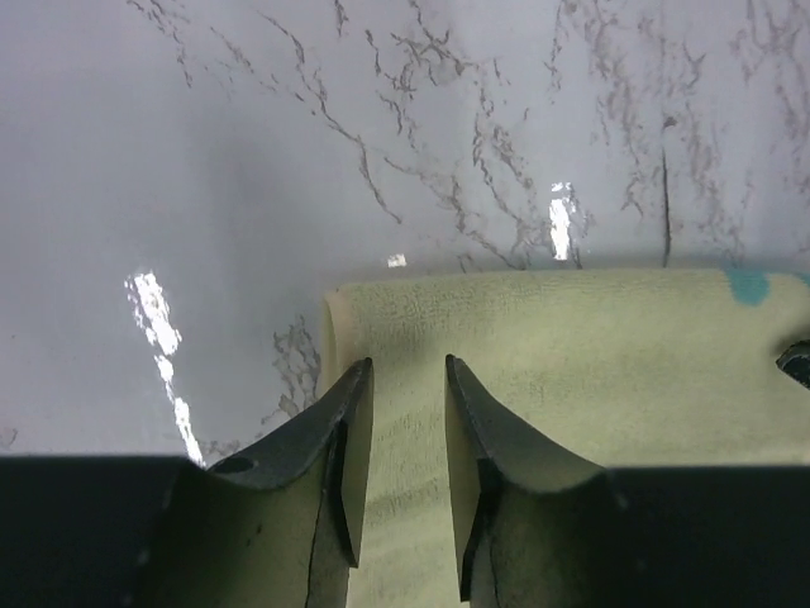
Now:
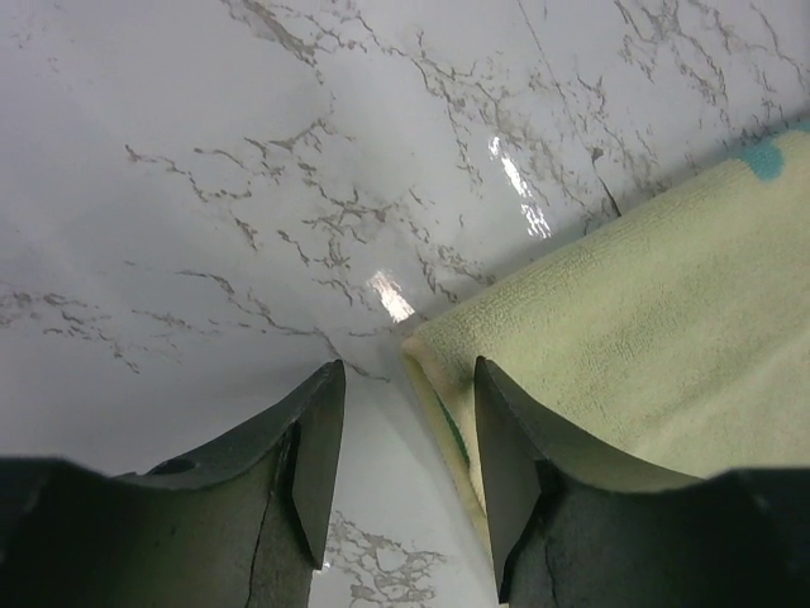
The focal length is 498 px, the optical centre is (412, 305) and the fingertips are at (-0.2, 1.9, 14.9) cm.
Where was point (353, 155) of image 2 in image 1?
[460, 0]
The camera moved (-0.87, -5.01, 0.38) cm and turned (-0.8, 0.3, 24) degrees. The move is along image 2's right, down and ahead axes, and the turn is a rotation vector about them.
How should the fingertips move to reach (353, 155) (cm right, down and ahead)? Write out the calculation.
Same point in image 1: (460, 0)
Lens distortion: small
With the camera's turn undone = (460, 0) rotated by (0.8, -0.3, -24) degrees = (327, -2)
Disparity in y = -2 - 155 = -157 px
Pixels from centre = -2 - 305 = -307 px
Depth = (focal length · move down - pixels from centre · move ahead) / disparity = (498 · (-5.01) - (-307) · 0.38) / (-157) = (-2494.98 - (-116.66)) / (-157) = -2378.32 / (-157) = 15.1 cm
Right of the camera = (x - centre x) · depth / focal length = (353 - 412) · 15.1 / 498 = -1.8 cm
Down from the camera = (y - centre y) · depth / focal length = (155 - 305) · 15.1 / 498 = -4.5 cm
From the fingertips = (right, down, depth) - fingertips = (-1.8, -4.5, 15.1) - (-0.2, 1.9, 14.9) = (-1.6, -6.4, 0.2) cm
If I closed now, would that point be between the fingertips? no
